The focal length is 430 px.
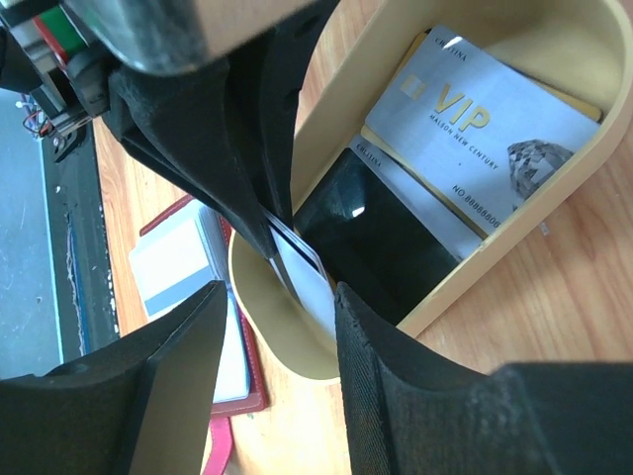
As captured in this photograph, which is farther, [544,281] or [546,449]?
[544,281]

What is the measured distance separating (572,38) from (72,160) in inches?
18.29

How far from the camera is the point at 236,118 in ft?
0.438

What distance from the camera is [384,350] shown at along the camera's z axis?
86 millimetres

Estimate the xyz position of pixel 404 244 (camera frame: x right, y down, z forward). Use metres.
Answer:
(0.039, 0.003, 0.195)

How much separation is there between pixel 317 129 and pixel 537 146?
0.096 metres

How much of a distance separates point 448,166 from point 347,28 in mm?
112

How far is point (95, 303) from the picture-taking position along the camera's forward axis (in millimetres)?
411

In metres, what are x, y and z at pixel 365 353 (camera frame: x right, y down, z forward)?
(0.010, 0.023, 0.086)

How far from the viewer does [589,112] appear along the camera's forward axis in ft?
0.521

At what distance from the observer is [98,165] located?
1.370ft

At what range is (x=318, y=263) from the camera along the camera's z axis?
159 mm

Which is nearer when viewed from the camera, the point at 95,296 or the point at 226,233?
the point at 226,233

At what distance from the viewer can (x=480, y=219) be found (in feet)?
0.583

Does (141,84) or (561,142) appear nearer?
(141,84)

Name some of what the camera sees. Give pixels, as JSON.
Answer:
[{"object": "oval tan dish", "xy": [614, 79]}]

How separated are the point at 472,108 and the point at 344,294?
0.343ft

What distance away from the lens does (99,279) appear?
40.9 centimetres
